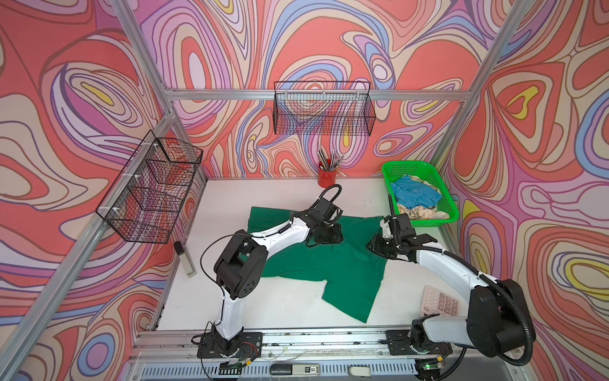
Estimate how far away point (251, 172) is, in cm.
125.3
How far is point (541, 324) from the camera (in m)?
0.663
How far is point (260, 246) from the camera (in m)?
0.514
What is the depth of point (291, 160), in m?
1.206
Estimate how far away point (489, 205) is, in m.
0.847
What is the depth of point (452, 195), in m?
1.053
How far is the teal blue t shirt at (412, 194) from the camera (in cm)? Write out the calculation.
Actual size: about 22.2 cm
Edges: (390, 183), (433, 206)
Apparent size = sqrt((433 - 390)^2 + (206 - 183)^2) = 49 px
Focal length: about 230 px
Distance from the camera = focal length * actual size / apparent size = 230 * 22.2 / 49 = 104.2 cm
